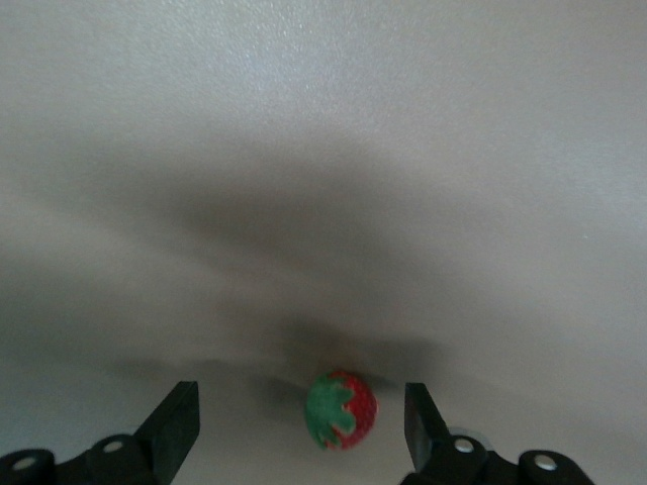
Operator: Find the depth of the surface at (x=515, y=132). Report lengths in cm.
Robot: 14.6 cm or so.
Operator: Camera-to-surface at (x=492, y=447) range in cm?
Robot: Roughly 19.5 cm.
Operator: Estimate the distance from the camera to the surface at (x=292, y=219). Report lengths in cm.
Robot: Depth: 14.6 cm.
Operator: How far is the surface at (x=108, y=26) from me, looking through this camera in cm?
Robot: 12.0 cm.
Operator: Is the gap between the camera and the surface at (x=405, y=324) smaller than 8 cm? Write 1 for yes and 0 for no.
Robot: 0
